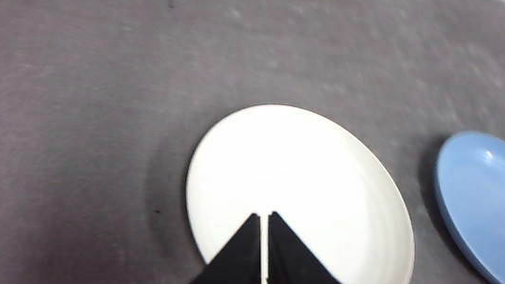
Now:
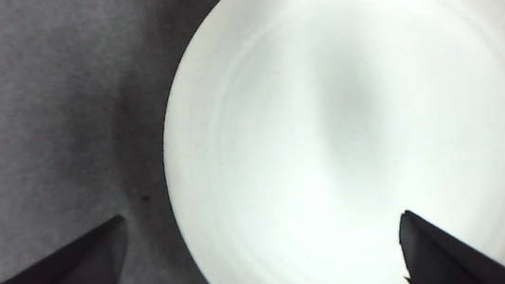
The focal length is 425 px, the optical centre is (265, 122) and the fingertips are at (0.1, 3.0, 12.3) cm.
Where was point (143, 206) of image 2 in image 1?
[155, 215]
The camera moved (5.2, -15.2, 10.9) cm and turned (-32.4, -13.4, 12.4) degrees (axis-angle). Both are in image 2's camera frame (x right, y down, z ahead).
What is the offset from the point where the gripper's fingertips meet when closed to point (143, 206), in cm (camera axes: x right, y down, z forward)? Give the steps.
Match in image 1: (155, 215)
Lens distortion: small
Without the rotation = (155, 215) rotated by (32.4, 13.4, -12.4) degrees = (253, -20)
Shift in y = -20 - 206 = -226 px
Pixels from centre = -20 - 122 = -142 px
Depth = (focal length * move down - pixels from centre * move ahead) / shift = (425 * (-15.2) - (-142) * 10.9) / (-226) = (-6460 - (-1547.8)) / (-226) = -4912.2 / (-226) = 21.7 cm
Right of the camera = (x - centre x) * depth / focal length = (143 - 265) * 21.7 / 425 = -6.2 cm
Down from the camera = (y - centre y) * depth / focal length = (206 - 122) * 21.7 / 425 = 4.3 cm
Offset = (right, down, depth) - fingertips = (-6.2, 4.3, 21.7) - (0.1, 3.0, 12.3) = (-6.3, 1.3, 9.4) cm
Is that point where the fingertips would close? no
